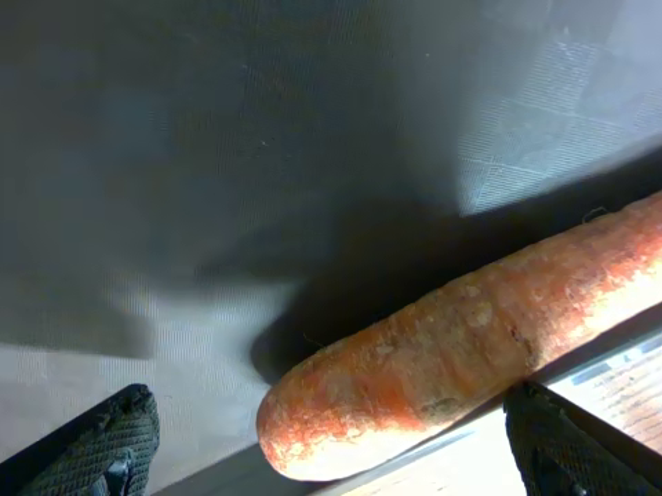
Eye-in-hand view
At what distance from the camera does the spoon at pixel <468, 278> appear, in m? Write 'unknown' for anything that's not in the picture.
unknown
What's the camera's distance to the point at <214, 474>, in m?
0.128
